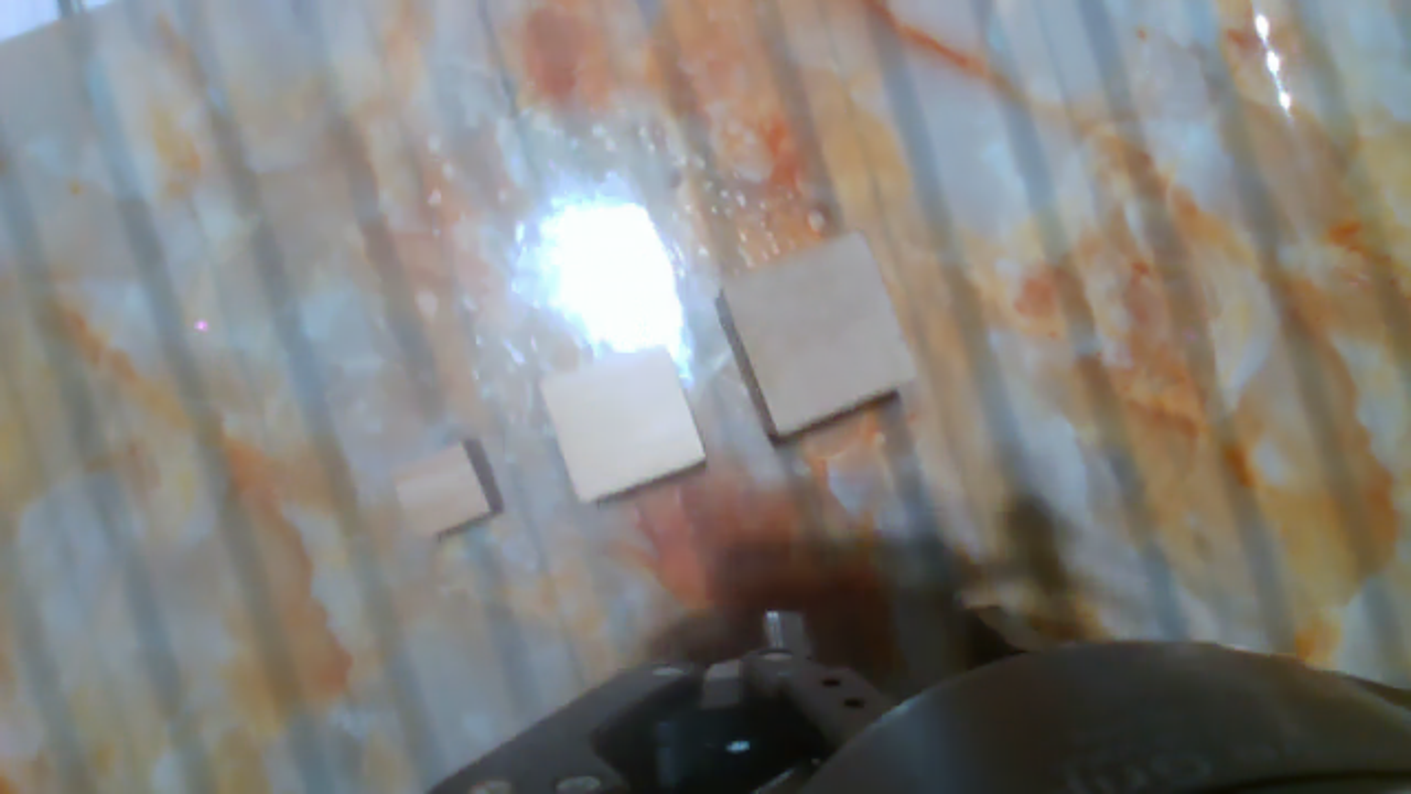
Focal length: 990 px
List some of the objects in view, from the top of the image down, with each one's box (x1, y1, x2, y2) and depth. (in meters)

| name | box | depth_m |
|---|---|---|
| beige wooden block | [723, 234, 915, 437] | 0.364 |
| beige wooden block | [540, 348, 703, 501] | 0.372 |
| beige wooden block | [395, 443, 498, 536] | 0.384 |

